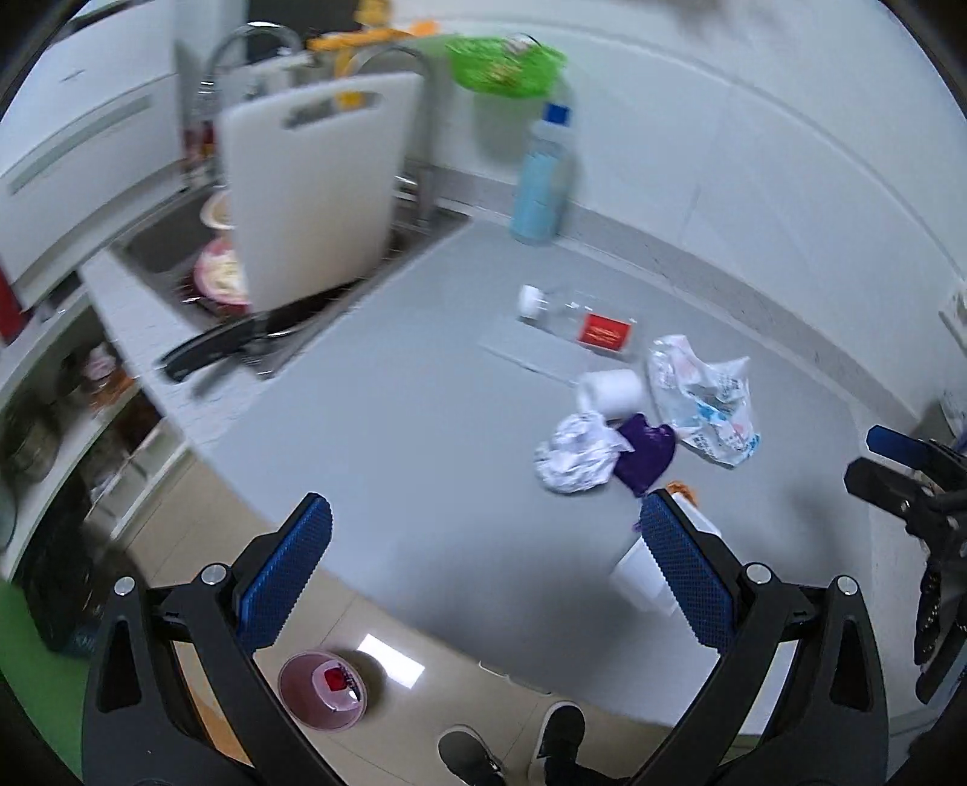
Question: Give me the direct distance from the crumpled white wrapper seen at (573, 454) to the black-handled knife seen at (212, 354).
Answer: 32 cm.

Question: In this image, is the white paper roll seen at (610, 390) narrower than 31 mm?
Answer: No.

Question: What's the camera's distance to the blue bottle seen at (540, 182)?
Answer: 43 cm.

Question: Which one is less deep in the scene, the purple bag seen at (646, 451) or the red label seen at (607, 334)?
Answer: The purple bag.

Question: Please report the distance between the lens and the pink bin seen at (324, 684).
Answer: 65 cm.

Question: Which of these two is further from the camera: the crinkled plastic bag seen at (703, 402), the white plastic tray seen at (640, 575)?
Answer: The crinkled plastic bag.

